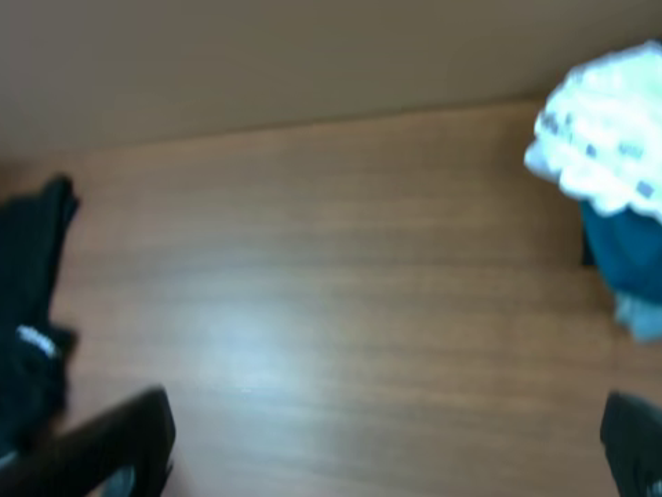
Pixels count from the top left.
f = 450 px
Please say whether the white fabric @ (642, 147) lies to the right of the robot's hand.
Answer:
yep
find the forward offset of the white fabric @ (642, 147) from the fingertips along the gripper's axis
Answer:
around 319 mm
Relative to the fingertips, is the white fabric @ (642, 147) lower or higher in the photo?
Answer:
higher
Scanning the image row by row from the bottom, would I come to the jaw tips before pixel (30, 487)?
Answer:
nope
